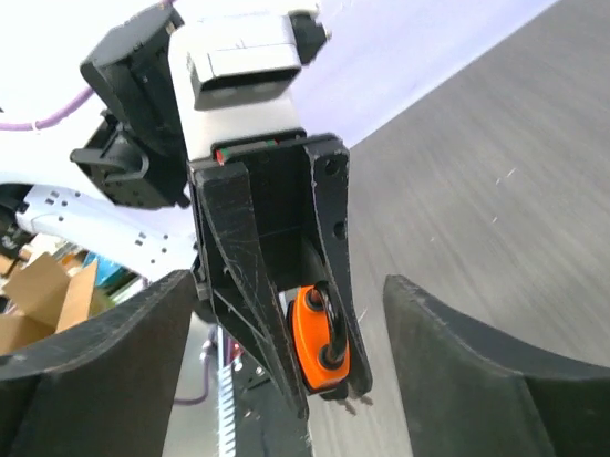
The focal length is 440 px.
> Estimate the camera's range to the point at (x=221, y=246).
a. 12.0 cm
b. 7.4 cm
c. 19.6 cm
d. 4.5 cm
c. 19.6 cm
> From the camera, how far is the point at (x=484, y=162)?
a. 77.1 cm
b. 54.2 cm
b. 54.2 cm
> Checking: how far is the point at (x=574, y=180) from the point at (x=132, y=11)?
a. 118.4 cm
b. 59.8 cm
b. 59.8 cm
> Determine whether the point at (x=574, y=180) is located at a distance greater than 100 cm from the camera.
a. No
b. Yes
a. No
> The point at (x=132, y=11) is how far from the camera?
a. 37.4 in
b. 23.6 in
b. 23.6 in
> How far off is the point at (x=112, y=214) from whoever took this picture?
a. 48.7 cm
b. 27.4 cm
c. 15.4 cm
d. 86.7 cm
a. 48.7 cm
